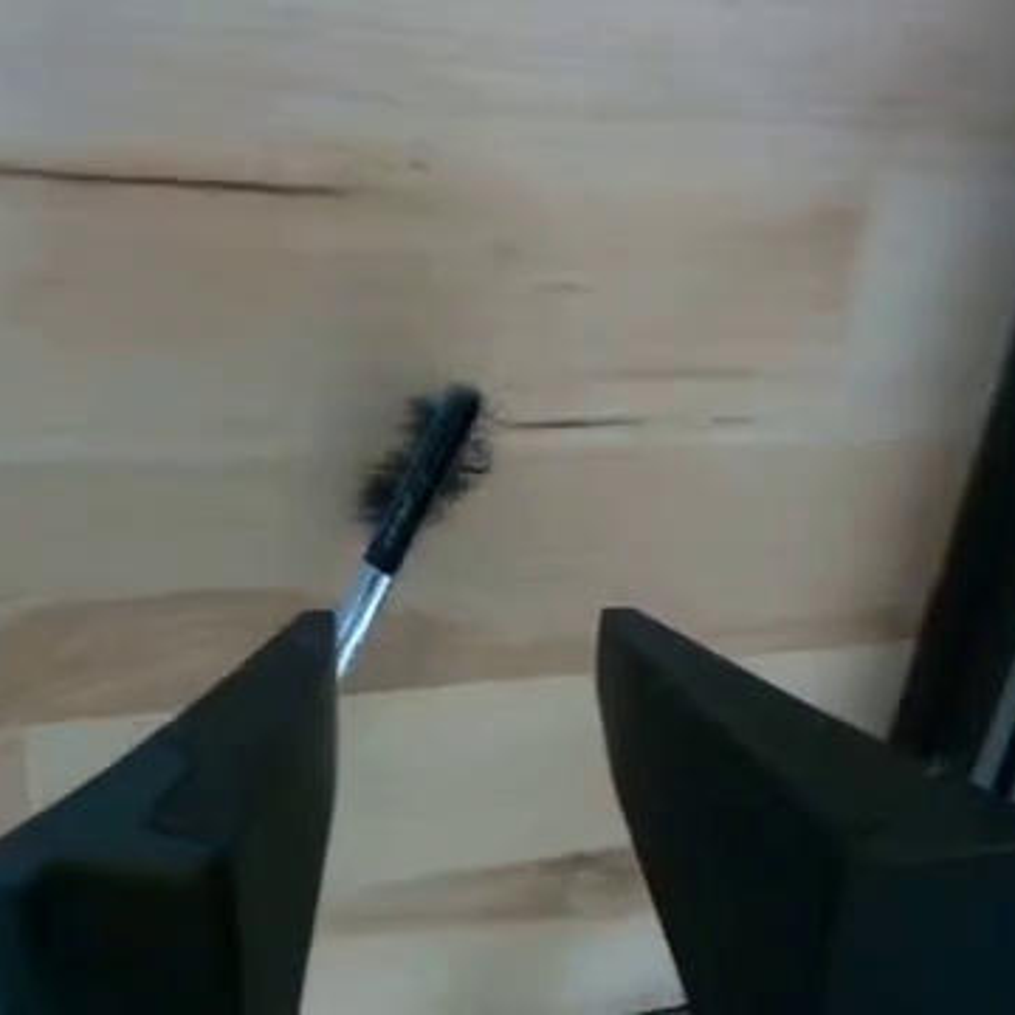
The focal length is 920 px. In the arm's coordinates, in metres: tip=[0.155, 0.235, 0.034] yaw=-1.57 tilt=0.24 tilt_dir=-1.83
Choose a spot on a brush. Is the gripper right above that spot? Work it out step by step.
Brush: pixel (432, 469)
Where the gripper would land: (401, 505)
Gap right in the picture ≈ 0.005 m
Gap up in the picture ≈ 0.006 m
Picture right, in the arm's axes = (cos(yaw), sin(yaw)) = (cos(-1.57), sin(-1.57)) = (0.001, -1.000)
Picture up, in the arm's axes = (-sin(yaw), cos(yaw)) = (1.000, 0.001)
Move = gap right × picture right + gap up × picture up = 0.005 × (0.001, -1.000) + 0.006 × (1.000, 0.001) = (0.006, -0.005) m
Goal = tip + move = (0.155, 0.235) + (0.006, -0.005) = (0.161, 0.230) m
Distance to move = √(0.006² + (-0.005)²) = 0.008 m
Lined up (within 0.02 m)? 0.008 < 0.02, so yes
